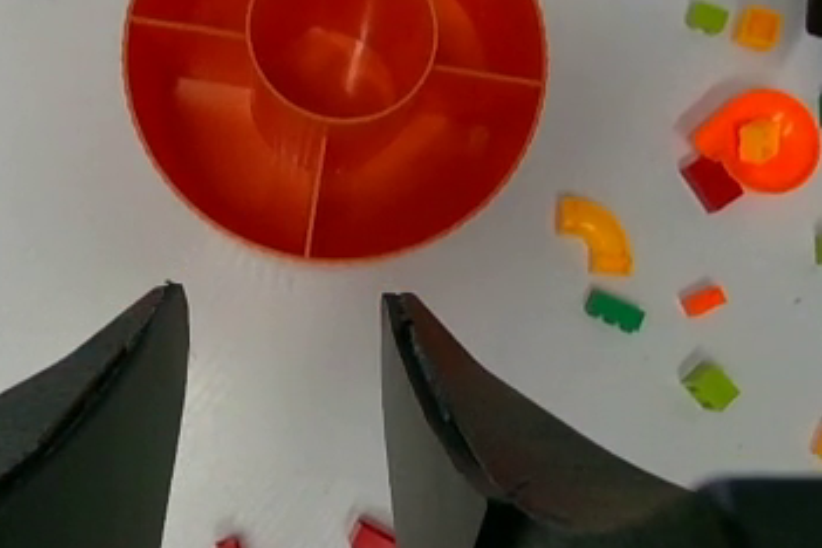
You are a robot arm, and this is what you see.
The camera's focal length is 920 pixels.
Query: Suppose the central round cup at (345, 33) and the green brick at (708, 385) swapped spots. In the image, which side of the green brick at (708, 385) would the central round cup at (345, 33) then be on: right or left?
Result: Right.
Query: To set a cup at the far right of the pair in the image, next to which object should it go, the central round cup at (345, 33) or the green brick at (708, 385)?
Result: The green brick.
